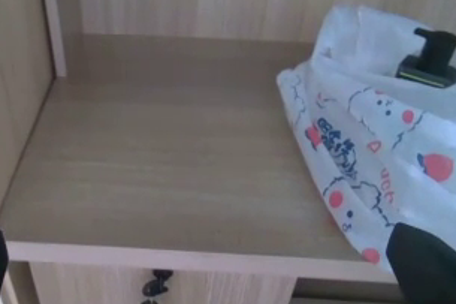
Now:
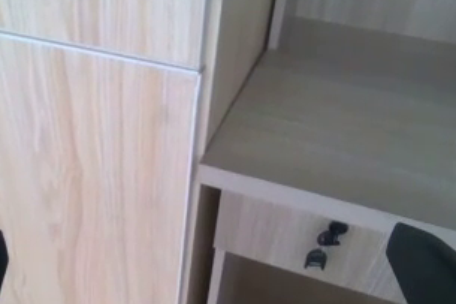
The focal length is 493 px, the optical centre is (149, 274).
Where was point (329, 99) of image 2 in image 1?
[129, 126]
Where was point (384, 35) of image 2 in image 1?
[178, 40]
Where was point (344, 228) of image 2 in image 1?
[169, 273]
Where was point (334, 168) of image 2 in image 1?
[142, 209]
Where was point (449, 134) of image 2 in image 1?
[254, 141]
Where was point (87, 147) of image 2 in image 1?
out of view
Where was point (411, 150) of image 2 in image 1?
[220, 169]
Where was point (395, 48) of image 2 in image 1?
[190, 54]
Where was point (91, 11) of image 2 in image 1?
out of view
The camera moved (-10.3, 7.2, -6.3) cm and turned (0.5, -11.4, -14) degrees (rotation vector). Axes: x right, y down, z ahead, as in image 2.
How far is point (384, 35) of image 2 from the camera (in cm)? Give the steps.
In image 1: (178, 40)
Lens distortion: too large to triangulate
Depth ≈ 76.0 cm
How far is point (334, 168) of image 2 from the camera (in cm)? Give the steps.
In image 1: (142, 209)
Lens distortion: small
Corrected for the turn = (142, 209) rotated by (-0.5, 11.4, 14) degrees = (256, 224)
Disparity in x = 256 − 334 = -78 px
Pixels from centre = 256 − 149 = 107 px
Depth = (focal length × move right − pixels from centre × move ahead) / disparity = (493 × (-10.3) − 107 × (-6.3)) / (-78) = (-5077.9 − (-674.1)) / (-78) = -4403.8 / (-78) = 56.5 cm
